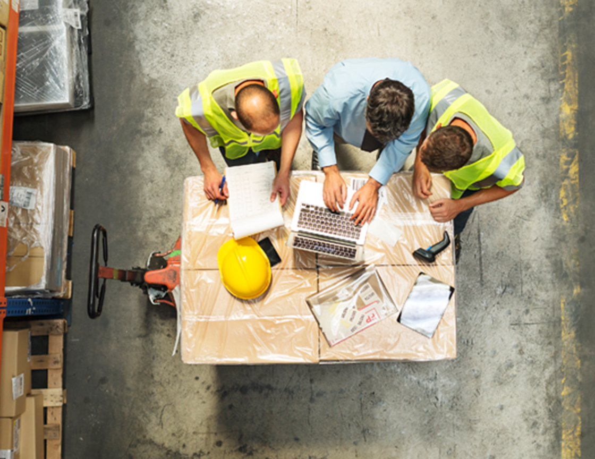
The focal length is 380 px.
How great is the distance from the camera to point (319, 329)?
7.26 feet

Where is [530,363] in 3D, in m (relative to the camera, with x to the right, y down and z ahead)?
(1.92, 1.10, 3.10)

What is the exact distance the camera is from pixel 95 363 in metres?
3.16

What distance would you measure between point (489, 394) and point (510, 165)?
6.75 ft

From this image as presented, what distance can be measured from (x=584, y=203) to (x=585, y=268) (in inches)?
21.8

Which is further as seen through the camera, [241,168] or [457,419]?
[457,419]

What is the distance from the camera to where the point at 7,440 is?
264cm

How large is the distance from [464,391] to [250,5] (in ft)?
12.3

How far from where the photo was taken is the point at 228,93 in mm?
1930

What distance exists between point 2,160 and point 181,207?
1.25m

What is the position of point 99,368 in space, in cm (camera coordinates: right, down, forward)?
(-166, 117, 316)

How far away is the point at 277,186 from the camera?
2240 mm

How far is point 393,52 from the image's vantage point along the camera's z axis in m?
3.28

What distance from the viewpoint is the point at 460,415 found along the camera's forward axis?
3.07 meters

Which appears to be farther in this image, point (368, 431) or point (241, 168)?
point (368, 431)

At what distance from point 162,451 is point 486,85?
4.12 meters

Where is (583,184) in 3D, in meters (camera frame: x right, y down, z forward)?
(2.44, -0.38, 3.21)

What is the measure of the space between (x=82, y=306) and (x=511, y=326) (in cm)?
361

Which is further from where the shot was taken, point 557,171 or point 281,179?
point 557,171

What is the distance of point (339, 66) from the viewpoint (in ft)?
6.75

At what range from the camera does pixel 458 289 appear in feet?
10.3
